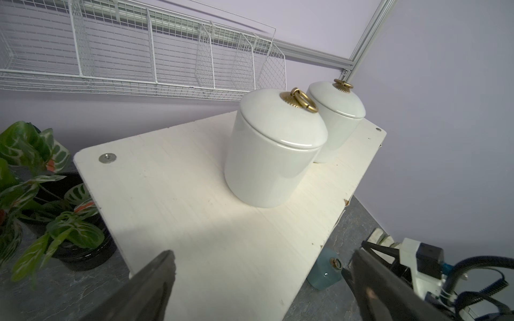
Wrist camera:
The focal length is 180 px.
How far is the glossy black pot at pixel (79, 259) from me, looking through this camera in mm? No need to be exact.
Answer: 330
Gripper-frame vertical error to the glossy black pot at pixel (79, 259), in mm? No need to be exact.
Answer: 216 down
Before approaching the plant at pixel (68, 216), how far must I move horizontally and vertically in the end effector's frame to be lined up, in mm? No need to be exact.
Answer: 229 left, 68 down
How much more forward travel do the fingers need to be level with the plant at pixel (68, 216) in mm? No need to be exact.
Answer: 101
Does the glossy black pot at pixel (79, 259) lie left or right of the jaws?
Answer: left
